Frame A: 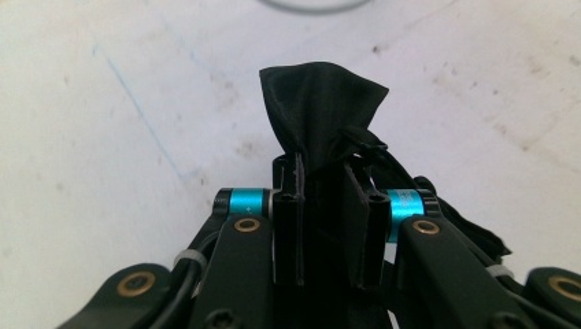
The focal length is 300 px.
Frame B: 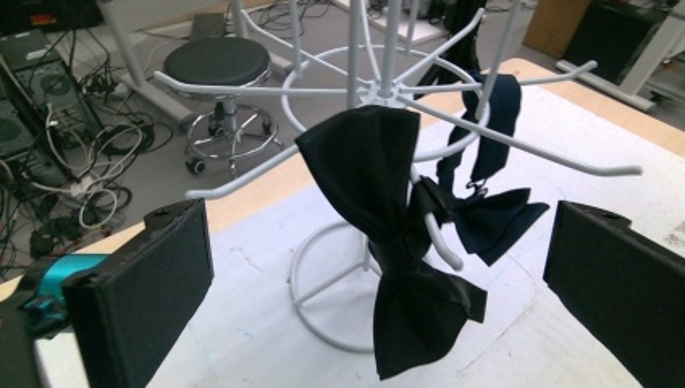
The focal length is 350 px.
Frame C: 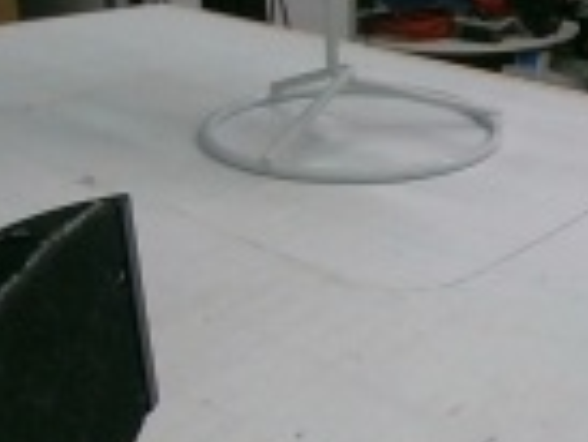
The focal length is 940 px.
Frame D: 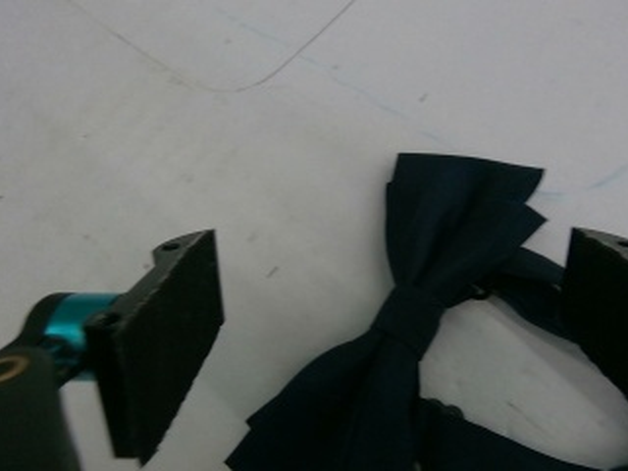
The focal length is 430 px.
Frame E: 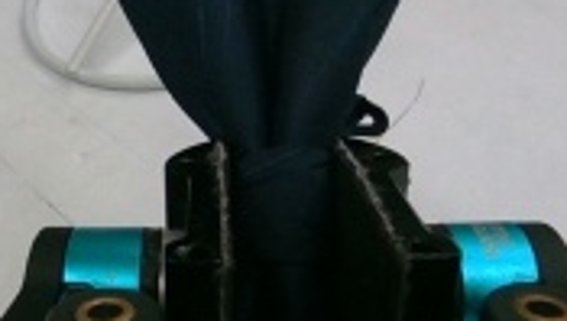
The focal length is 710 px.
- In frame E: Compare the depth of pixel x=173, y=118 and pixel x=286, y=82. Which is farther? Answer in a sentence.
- Of the pair pixel x=173, y=118 and pixel x=286, y=82, the one farther out is pixel x=173, y=118.
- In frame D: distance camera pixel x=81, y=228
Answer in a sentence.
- Relative to the camera, pixel x=81, y=228 sits at a depth of 0.165 m.
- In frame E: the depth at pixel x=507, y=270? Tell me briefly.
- In camera coordinates, pixel x=507, y=270 has a depth of 0.083 m.
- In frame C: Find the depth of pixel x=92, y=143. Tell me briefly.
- From the lens, pixel x=92, y=143 is about 0.438 m away.
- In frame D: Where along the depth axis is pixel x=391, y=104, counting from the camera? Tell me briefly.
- Measured from the camera, pixel x=391, y=104 is 0.166 m away.
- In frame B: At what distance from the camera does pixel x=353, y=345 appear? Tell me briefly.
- The distance between the lens and pixel x=353, y=345 is 0.286 m.
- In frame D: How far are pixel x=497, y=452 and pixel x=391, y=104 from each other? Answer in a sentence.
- The direct distance between pixel x=497, y=452 and pixel x=391, y=104 works out to 0.125 m.
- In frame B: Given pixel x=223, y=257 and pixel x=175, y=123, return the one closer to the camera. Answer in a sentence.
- Pixel x=223, y=257 and pixel x=175, y=123 differ in depth, and the closer of them is pixel x=223, y=257.
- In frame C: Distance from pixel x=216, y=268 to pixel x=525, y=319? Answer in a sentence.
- Pixel x=216, y=268 lies at a distance from pixel x=525, y=319 of about 0.103 m.
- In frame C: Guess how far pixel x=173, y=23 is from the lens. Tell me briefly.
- The depth at pixel x=173, y=23 is 0.684 m.
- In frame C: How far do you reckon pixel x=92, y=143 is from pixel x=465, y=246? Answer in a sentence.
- The direct distance between pixel x=92, y=143 and pixel x=465, y=246 works out to 0.193 m.
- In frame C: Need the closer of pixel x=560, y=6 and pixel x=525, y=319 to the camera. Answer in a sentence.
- Of pixel x=560, y=6 and pixel x=525, y=319, the lower depth value goes to pixel x=525, y=319.
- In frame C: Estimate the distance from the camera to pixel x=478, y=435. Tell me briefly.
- Pixel x=478, y=435 sits 0.224 m from the camera.
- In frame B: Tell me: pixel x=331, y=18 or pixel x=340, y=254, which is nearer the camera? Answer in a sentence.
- Looking at pixel x=331, y=18 and pixel x=340, y=254, the camera sits closer to pixel x=340, y=254.
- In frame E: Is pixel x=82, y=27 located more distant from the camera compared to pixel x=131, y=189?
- yep
